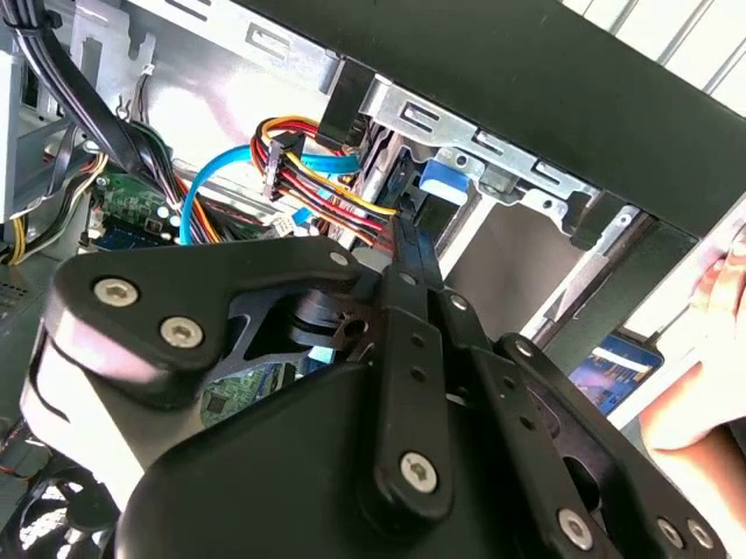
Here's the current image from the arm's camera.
What horizontal direction, left or right, takes the phone at pixel 618,367 to the blue plastic latch at pixel 441,181 in this picture?
left

quick one: in the image, would the phone at pixel 618,367 go down or up to get to the blue plastic latch at pixel 441,181?
up

From the camera's viewpoint, does the phone at pixel 618,367 sit closer or farther than the blue plastic latch at pixel 441,181?
farther

